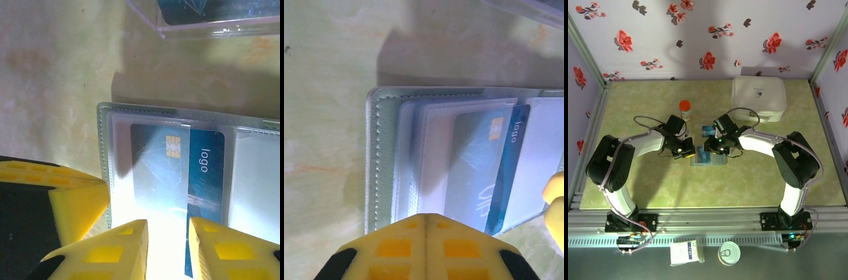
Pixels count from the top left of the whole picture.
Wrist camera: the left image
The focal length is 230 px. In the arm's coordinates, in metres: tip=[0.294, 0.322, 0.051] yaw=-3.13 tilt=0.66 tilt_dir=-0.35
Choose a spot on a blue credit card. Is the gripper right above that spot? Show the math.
Blue credit card: pixel (206, 169)
Where the gripper would land: (200, 202)
Error right in the picture ≈ 0.003 m
Error up in the picture ≈ 0.018 m
Picture right, in the arm's axes = (cos(yaw), sin(yaw)) = (cos(-3.13), sin(-3.13)) = (-1.000, -0.012)
Picture up, in the arm's axes = (-sin(yaw), cos(yaw)) = (0.012, -1.000)
Move = error right * picture right + error up * picture up = 0.003 * (-1.000, -0.012) + 0.018 * (0.012, -1.000) = (-0.003, -0.018) m
Goal = tip + move = (0.294, 0.322) + (-0.003, -0.018) = (0.291, 0.304) m
Distance to move = sqrt((-0.003)^2 + (-0.018)^2) = 0.018 m
Lined up (within 0.02 m)? 0.018 < 0.02, so yes
